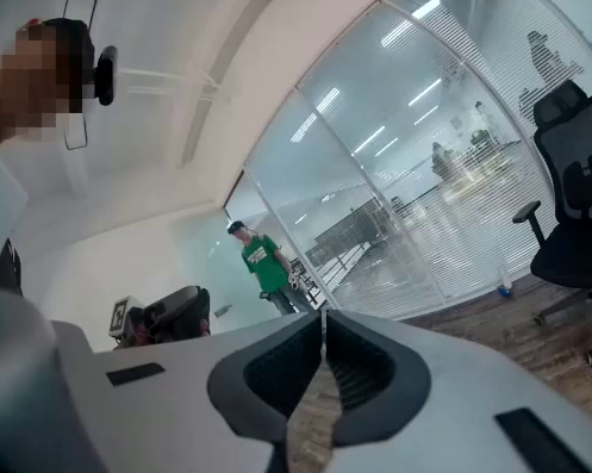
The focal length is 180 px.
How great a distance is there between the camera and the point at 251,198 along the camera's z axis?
1.919m

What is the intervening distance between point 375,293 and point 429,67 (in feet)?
5.424

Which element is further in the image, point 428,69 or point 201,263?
point 201,263

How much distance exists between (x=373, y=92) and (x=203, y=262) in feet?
7.585

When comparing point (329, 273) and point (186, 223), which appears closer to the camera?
point (329, 273)

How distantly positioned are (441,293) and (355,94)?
60.51 inches

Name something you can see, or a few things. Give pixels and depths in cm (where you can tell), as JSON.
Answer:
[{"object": "blinds", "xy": [475, 225], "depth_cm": 76.5}, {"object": "chair", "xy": [587, 225]}]

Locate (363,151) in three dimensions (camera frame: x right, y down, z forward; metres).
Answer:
(0.444, -0.563, 1.059)

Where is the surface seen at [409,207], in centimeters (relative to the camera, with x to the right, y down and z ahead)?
(71.8, -17.5, 99.8)

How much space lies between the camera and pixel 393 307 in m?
1.301

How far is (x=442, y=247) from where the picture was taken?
938 mm

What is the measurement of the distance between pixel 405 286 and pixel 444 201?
0.680m

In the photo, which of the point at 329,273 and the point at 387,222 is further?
the point at 329,273

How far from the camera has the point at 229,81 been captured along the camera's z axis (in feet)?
5.250

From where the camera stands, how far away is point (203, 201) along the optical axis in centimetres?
239.5

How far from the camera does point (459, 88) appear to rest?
1.818ft

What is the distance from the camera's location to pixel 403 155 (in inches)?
36.08

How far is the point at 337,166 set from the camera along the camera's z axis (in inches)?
47.51
